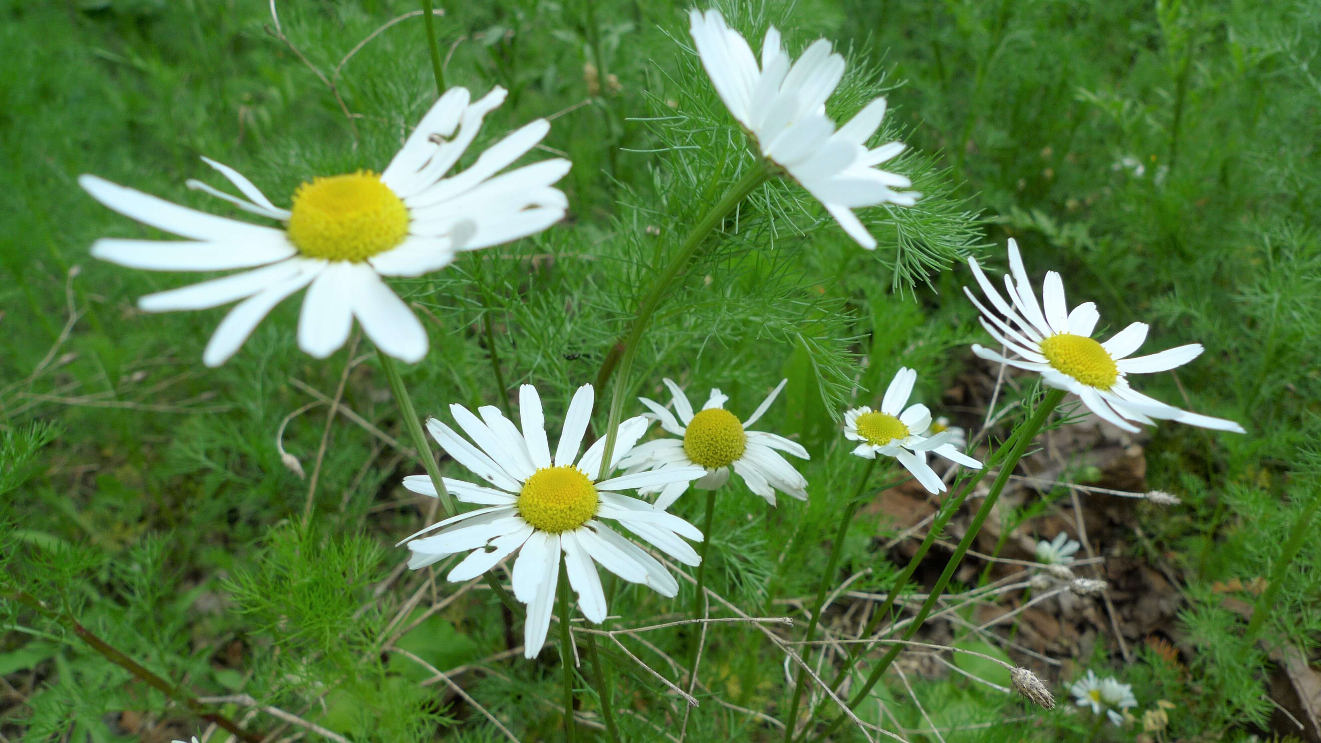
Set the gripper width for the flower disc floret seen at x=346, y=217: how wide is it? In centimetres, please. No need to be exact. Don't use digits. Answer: one centimetre
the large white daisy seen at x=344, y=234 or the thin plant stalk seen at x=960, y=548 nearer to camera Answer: the large white daisy
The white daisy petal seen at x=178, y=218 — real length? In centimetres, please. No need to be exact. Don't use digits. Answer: two centimetres
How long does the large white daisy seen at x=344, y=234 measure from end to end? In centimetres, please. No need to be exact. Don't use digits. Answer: five centimetres
